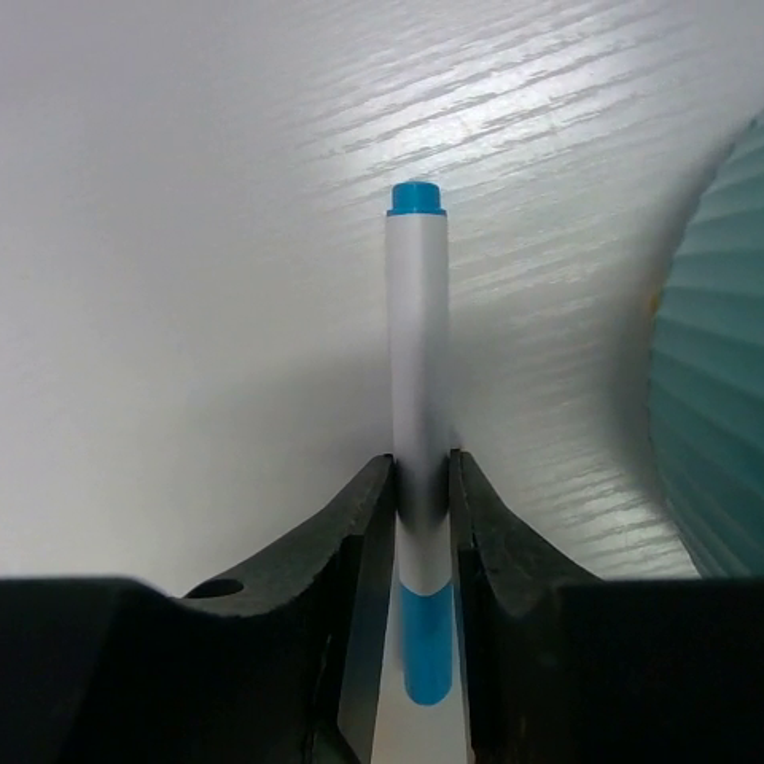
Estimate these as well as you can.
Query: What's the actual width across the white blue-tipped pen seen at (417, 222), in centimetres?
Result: Side to side, the width of the white blue-tipped pen seen at (417, 222) is about 1.3 cm.
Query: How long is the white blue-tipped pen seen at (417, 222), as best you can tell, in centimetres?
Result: The longest measurement of the white blue-tipped pen seen at (417, 222) is around 12.6 cm.
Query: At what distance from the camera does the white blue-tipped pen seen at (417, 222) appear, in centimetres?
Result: From where the picture was taken, the white blue-tipped pen seen at (417, 222) is about 13.5 cm away.
